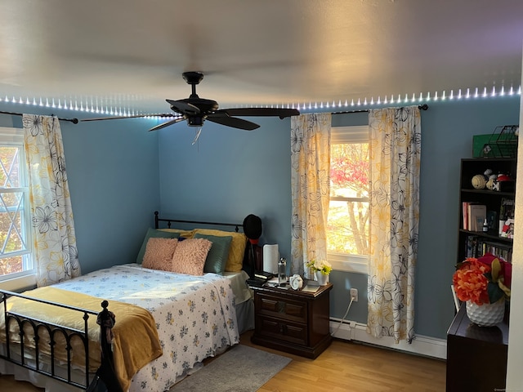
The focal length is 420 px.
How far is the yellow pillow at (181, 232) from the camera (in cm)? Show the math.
Opposite edges: (158, 229), (194, 231)
Physical span ≈ 39.9 cm
Span in pixels = √((194 − 158)² + (231 − 229)²) = 36 px
Distance from the camera = focal length × physical span / span in pixels = 420 × 39.9 / 36 = 465.5 cm
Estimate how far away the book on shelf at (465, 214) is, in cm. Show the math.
Opposite edges: (465, 201), (465, 229)
Physical span ≈ 21.5 cm
Span in pixels = 229 − 201 = 28 px
Distance from the camera = focal length × physical span / span in pixels = 420 × 21.5 / 28 = 322.5 cm
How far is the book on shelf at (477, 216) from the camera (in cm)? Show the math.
Opposite edges: (477, 204), (477, 231)
Physical span ≈ 20.8 cm
Span in pixels = 231 − 204 = 27 px
Distance from the camera = focal length × physical span / span in pixels = 420 × 20.8 / 27 = 323.6 cm
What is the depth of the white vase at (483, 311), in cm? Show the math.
Opposite edges: (466, 313), (504, 313)
Physical span ≈ 17.7 cm
Span in pixels = 504 − 466 = 38 px
Distance from the camera = focal length × physical span / span in pixels = 420 × 17.7 / 38 = 195.6 cm
